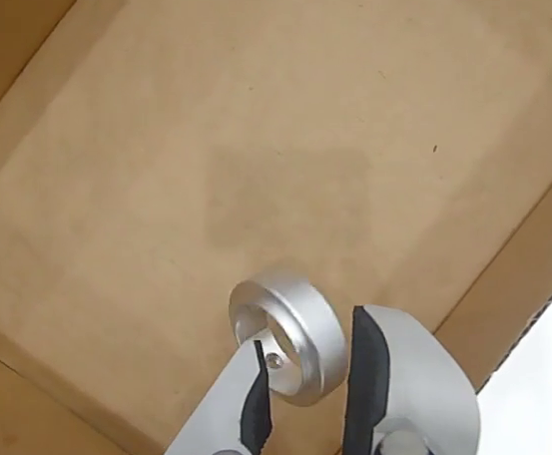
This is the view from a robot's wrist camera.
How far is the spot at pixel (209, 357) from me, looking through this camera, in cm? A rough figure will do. The camera is 21 centimeters from the spot at pixel (209, 357).
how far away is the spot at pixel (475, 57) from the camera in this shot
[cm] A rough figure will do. I'd say 22 centimeters.
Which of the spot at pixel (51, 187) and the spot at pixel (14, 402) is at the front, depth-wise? Closer: the spot at pixel (14, 402)
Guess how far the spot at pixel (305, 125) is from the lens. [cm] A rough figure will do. About 22 centimeters from the camera.
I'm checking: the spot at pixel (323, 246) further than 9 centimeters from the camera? yes
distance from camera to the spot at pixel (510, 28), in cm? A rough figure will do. The depth is 22 centimeters.
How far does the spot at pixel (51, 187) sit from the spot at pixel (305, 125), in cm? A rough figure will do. Around 11 centimeters.
